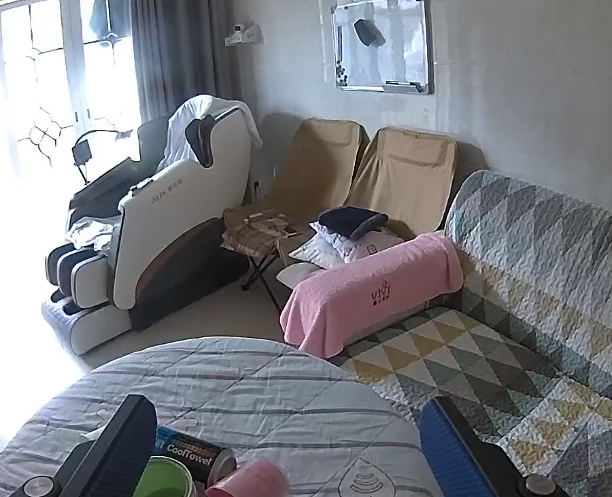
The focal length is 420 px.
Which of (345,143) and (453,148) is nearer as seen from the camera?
(453,148)

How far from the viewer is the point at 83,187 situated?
2.10 m

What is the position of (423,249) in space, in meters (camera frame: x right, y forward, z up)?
(0.380, 1.318, 0.002)

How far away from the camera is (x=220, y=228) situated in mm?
2218

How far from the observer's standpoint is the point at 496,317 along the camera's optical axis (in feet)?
4.09

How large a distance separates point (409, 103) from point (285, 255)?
83.7 cm

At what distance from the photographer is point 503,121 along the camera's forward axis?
4.360 ft

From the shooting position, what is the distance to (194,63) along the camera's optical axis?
260.6 cm

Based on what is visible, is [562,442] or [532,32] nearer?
[562,442]

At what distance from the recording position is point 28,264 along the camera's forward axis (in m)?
2.52

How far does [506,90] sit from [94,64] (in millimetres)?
2544

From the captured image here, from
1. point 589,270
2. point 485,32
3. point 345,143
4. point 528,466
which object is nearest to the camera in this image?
point 528,466

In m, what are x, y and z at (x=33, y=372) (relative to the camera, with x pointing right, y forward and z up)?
(-1.332, 1.673, -0.575)

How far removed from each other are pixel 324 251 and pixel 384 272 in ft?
1.55

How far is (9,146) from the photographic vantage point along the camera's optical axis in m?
2.23

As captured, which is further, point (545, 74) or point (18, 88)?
point (18, 88)

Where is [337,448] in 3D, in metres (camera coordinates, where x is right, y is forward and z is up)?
(0.040, 0.461, -0.237)

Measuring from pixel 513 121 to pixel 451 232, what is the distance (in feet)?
1.53

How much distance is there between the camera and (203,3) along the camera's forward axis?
2.48m

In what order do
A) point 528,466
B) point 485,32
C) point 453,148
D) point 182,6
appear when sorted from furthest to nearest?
1. point 182,6
2. point 453,148
3. point 485,32
4. point 528,466

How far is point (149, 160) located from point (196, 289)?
862 mm

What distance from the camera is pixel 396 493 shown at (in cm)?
39.4

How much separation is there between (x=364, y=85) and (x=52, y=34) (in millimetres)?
2093
